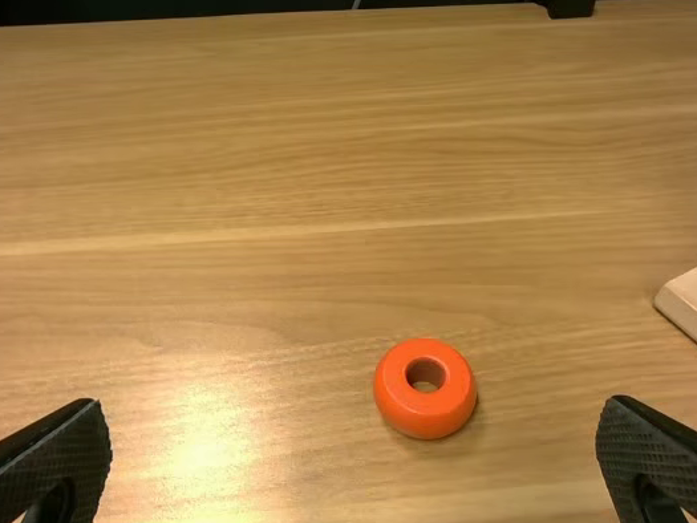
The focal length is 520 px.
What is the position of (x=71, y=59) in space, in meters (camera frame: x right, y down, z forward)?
(-0.263, -0.192, 0.483)

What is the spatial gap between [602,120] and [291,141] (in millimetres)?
236

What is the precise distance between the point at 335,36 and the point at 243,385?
1.286 feet

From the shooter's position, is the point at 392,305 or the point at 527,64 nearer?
the point at 392,305

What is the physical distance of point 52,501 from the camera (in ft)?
0.222

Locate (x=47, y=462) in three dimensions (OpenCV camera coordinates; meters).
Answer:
(-0.040, 0.026, 0.068)

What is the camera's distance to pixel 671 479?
6.5 cm

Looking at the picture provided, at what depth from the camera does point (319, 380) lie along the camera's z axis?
0.237 meters

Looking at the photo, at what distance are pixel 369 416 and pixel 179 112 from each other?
0.299m

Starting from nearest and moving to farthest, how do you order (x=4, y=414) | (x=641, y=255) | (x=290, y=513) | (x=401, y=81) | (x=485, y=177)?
(x=290, y=513), (x=4, y=414), (x=641, y=255), (x=485, y=177), (x=401, y=81)

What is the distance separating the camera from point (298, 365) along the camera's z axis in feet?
0.796

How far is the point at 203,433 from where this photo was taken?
0.220 meters

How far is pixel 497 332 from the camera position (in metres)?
0.254

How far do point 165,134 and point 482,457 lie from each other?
12.33 inches

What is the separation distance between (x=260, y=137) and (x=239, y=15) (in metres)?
0.249

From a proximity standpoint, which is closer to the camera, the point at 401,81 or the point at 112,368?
the point at 112,368

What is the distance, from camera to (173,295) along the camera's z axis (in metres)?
0.275

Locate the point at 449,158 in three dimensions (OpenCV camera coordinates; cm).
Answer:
(7.0, -7.1, 35.8)

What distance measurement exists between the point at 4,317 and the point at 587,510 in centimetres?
28.4

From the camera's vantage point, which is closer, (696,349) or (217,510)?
(217,510)

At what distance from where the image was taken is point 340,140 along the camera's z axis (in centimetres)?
37.7

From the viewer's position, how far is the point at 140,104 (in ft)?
1.378

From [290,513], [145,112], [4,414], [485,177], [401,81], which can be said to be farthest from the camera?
[401,81]
